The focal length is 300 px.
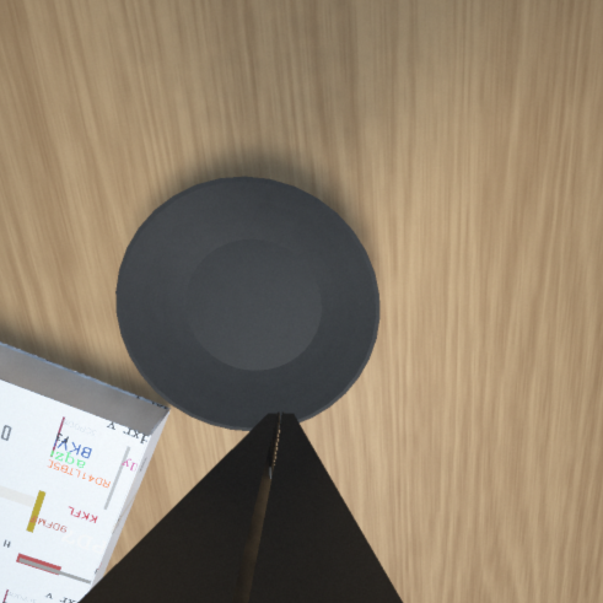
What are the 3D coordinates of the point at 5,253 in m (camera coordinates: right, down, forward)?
(-0.218, -0.035, 0.224)

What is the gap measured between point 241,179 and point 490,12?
0.191m

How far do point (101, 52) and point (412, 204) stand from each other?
0.229 m

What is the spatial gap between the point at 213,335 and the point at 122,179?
5.03 inches

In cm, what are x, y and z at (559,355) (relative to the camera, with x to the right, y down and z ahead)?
(20.8, 4.3, 23.8)

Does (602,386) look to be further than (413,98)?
Yes

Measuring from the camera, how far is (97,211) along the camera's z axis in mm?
216

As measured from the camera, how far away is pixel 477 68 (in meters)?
0.191

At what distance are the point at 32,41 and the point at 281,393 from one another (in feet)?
0.947

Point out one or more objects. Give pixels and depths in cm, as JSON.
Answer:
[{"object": "book", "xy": [46, 479], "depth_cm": 22.9}, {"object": "plate", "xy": [247, 302], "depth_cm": 22.7}]

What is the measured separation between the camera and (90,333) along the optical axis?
238 mm

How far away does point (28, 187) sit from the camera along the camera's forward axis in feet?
0.699

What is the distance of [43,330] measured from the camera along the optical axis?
0.238m

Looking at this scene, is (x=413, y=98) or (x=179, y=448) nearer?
(x=413, y=98)

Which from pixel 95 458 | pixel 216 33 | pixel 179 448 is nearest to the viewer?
pixel 216 33

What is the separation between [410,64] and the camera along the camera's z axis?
7.53 inches

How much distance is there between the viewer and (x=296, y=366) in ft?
0.774

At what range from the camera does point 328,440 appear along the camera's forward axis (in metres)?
0.259
